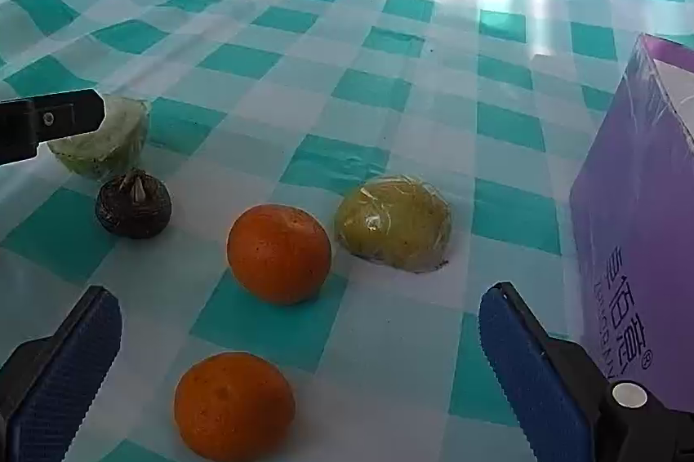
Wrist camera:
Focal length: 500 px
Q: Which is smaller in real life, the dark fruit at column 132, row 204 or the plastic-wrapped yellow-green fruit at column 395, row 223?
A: the dark fruit
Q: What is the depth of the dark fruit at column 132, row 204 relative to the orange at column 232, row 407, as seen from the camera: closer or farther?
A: farther
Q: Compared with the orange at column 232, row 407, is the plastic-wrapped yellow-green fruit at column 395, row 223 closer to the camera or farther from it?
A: farther
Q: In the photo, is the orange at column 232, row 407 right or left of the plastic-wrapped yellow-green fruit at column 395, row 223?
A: left
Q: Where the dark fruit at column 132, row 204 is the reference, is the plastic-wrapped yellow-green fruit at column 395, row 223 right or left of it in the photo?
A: right
